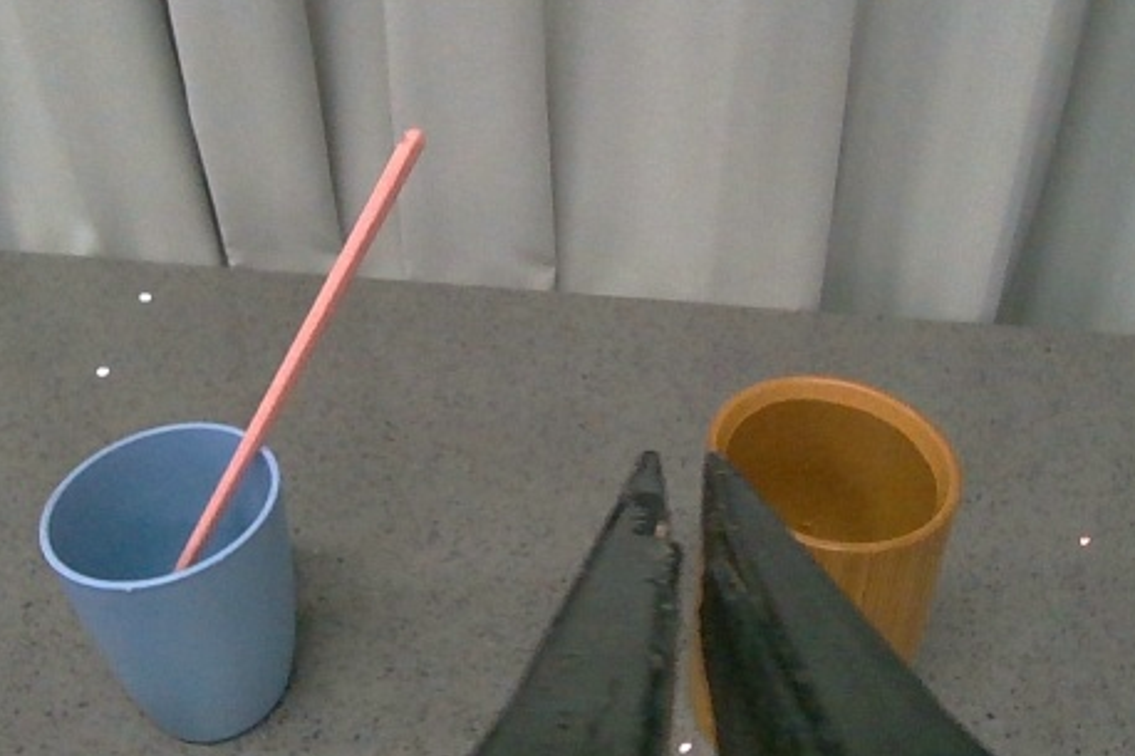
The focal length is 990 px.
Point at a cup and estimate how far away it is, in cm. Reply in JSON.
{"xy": [174, 618], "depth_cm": 32.3}
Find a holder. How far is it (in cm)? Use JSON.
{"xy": [836, 504], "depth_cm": 37.4}
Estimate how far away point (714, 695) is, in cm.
9.0
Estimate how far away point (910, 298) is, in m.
0.64
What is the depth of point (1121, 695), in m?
0.39
